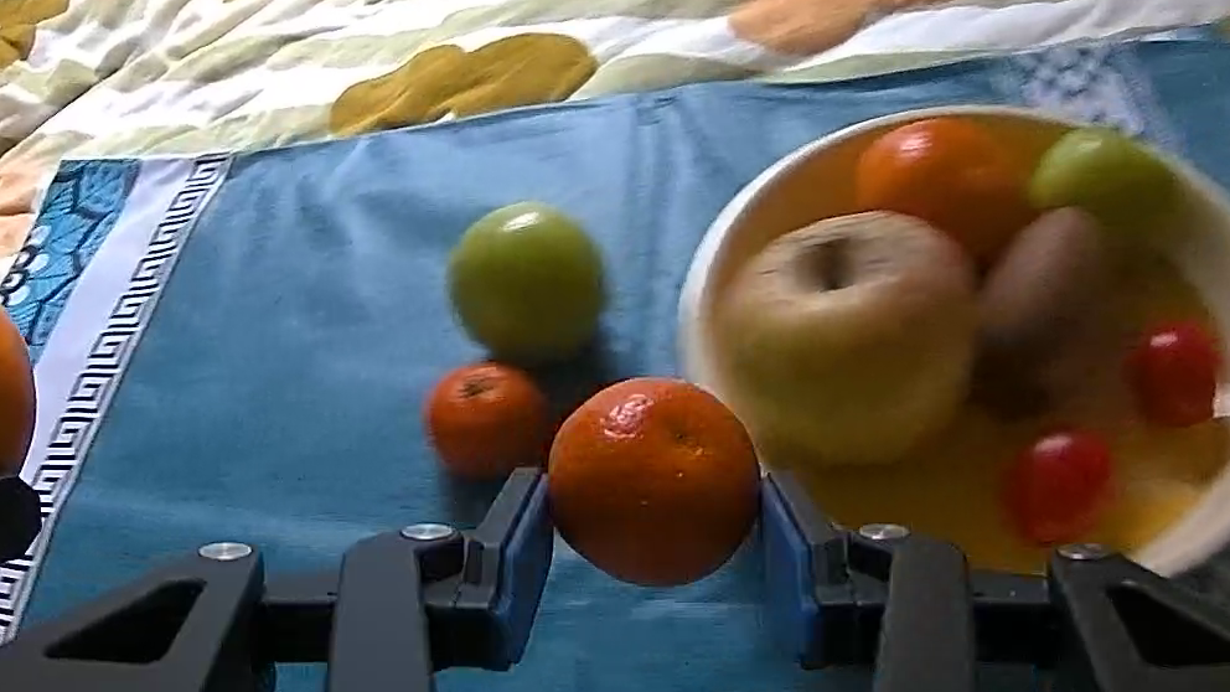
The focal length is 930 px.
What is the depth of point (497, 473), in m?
0.293
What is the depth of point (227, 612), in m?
0.076
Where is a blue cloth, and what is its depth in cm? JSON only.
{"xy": [289, 305], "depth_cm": 38.0}
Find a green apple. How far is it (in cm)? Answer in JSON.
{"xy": [527, 280], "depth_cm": 30.8}
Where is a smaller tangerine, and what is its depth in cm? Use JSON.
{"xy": [655, 479], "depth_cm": 13.0}
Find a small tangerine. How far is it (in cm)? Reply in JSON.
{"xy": [487, 417], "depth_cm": 28.8}
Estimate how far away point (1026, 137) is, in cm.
33.2
